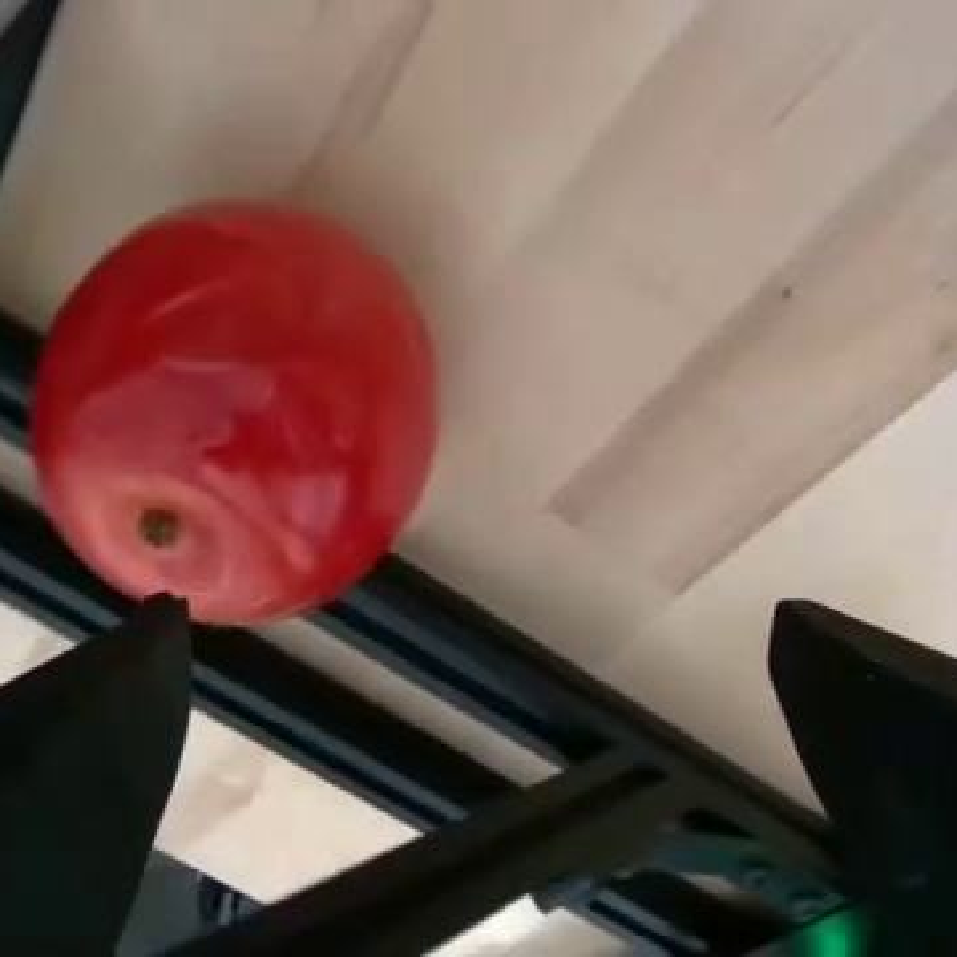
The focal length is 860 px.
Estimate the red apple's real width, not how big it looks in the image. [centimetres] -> 7.6
